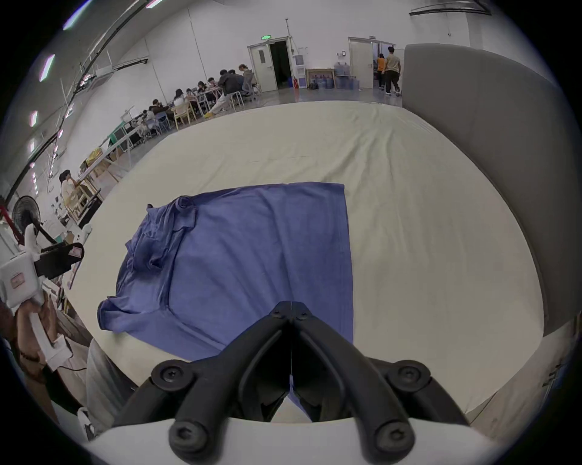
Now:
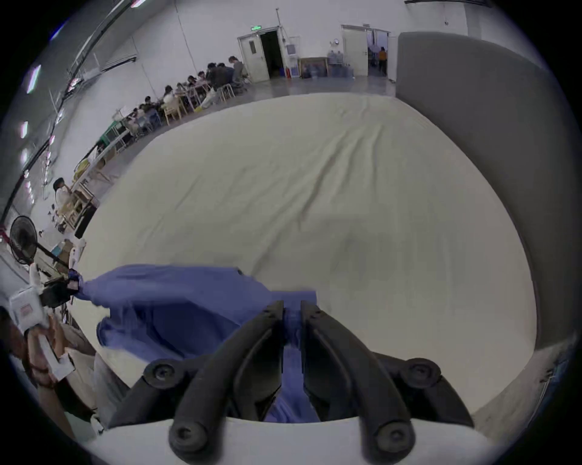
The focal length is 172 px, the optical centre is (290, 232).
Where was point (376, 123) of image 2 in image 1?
[387, 127]
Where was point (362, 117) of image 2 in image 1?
[374, 122]
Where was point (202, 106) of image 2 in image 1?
[212, 111]
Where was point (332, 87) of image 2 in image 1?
[338, 98]
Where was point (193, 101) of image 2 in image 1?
[203, 106]
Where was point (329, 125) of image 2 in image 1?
[344, 128]
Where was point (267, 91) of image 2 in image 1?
[276, 100]
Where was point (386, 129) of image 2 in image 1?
[397, 133]
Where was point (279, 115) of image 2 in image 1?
[293, 117]
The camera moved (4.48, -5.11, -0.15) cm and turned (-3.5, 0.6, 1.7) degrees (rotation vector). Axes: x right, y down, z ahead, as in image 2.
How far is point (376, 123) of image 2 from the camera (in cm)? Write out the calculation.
In image 1: (387, 127)
Lens distortion: too large to triangulate
Estimated depth ≈ 53.0 cm
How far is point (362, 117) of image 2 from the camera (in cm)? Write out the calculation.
In image 1: (374, 122)
Lens distortion: too large to triangulate
Estimated depth ≈ 57.0 cm
